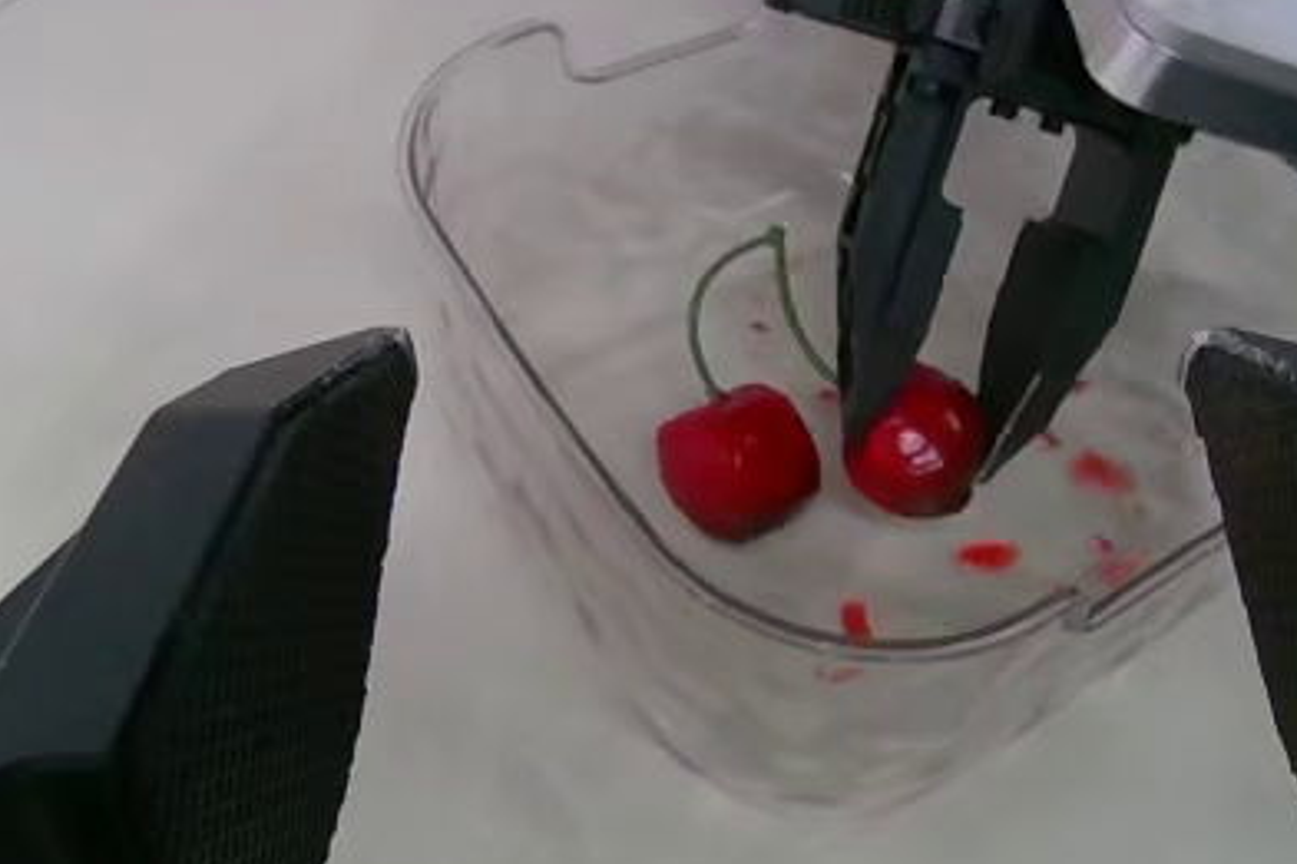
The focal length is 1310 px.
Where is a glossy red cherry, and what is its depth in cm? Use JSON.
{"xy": [739, 455], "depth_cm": 25.2}
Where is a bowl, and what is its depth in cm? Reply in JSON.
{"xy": [570, 273], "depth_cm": 29.3}
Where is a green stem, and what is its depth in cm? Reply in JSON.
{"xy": [769, 240], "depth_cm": 30.8}
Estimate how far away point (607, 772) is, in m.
0.22
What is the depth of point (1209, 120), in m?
0.16
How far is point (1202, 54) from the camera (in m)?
0.15
